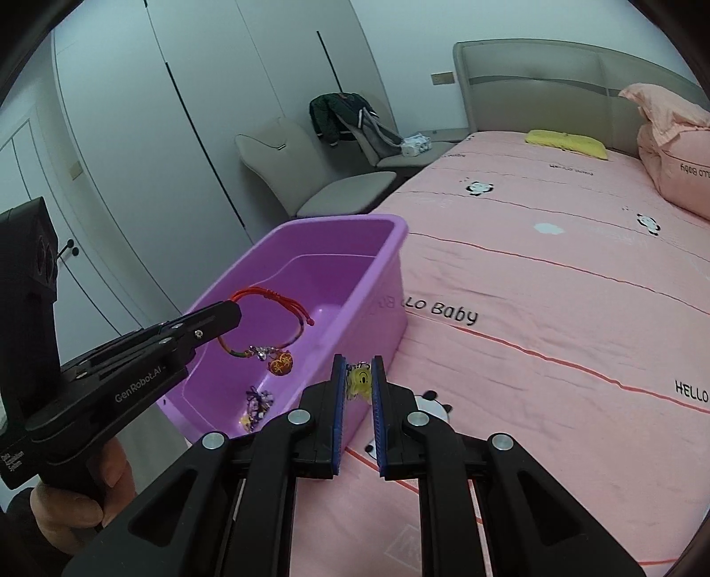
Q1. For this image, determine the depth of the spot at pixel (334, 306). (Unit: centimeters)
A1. 53.6 centimeters

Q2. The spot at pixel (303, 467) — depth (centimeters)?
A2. 6.4 centimeters

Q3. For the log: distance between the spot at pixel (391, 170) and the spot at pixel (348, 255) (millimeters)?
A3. 1117 millimeters

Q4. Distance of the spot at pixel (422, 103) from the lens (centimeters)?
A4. 158.6 centimeters

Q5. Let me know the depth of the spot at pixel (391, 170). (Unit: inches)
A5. 52.7 inches

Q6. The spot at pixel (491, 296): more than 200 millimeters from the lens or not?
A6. yes

